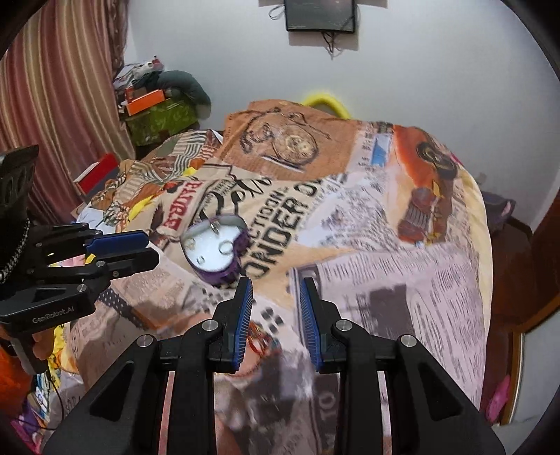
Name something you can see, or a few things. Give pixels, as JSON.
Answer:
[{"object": "striped curtain", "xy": [63, 88]}, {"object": "loose bracelet", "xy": [261, 341]}]

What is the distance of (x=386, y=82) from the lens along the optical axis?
0.909 m

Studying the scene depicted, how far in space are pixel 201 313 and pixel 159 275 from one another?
0.114 m

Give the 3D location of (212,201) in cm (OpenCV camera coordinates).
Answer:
(-10.7, -5.5, 37.4)

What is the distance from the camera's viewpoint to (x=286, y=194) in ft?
1.212

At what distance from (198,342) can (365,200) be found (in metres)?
0.352

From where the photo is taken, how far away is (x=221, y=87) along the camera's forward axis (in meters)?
1.333

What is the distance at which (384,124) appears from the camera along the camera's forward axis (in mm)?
631

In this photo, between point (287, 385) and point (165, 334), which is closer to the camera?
point (287, 385)

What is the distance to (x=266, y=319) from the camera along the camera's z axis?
20.8 centimetres

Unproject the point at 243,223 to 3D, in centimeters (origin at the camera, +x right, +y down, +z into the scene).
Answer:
(-4.1, -1.2, 30.4)

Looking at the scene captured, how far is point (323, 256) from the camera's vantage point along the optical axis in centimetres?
26.4

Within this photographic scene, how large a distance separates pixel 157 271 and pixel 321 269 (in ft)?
0.758

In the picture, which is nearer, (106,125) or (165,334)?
(165,334)

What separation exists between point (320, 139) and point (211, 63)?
128.1cm

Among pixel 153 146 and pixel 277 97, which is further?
pixel 153 146

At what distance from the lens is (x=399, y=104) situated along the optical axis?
970 mm

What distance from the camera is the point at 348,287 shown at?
226 millimetres
